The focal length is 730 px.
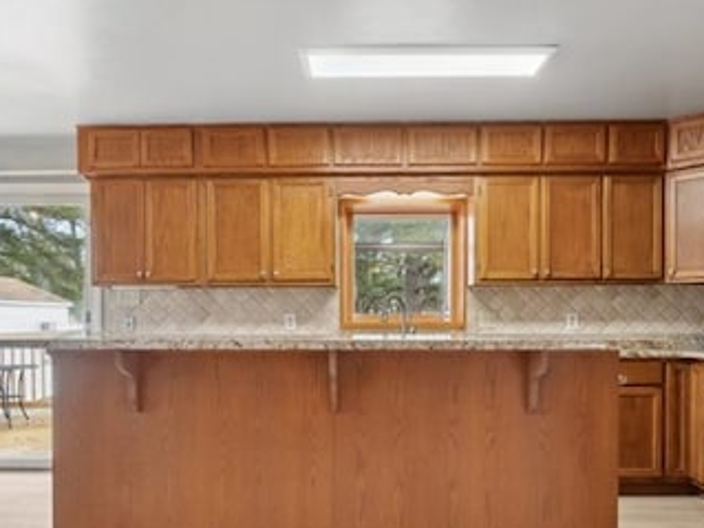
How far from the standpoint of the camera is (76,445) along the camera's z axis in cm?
285

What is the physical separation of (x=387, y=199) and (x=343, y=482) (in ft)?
9.24

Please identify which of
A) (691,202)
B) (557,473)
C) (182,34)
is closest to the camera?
(557,473)

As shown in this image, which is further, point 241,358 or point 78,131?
point 78,131

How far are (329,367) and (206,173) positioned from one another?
8.79 ft

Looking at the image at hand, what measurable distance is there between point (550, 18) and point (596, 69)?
809mm

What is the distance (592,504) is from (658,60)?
2.28m

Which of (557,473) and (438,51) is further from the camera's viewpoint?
(438,51)

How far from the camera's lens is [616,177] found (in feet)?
16.4

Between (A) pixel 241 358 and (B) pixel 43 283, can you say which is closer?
(A) pixel 241 358

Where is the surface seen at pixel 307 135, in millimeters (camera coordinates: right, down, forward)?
(-298, -858, 5075)

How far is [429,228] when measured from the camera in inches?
214

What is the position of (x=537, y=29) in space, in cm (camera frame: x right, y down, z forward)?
(83, -103, 334)

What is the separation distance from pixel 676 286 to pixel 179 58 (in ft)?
12.2

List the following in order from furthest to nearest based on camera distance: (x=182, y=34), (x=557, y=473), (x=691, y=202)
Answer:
(x=691, y=202), (x=182, y=34), (x=557, y=473)

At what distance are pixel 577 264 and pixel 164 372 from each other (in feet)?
10.3

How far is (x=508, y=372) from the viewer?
2836mm

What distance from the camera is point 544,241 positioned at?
5009 millimetres

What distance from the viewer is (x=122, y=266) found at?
5134 mm

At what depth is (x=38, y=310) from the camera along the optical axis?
5647 mm

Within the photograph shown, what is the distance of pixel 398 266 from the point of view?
17.7 feet

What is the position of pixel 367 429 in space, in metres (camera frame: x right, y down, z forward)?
(0.06, 0.65, 2.83)

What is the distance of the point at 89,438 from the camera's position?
2852 millimetres
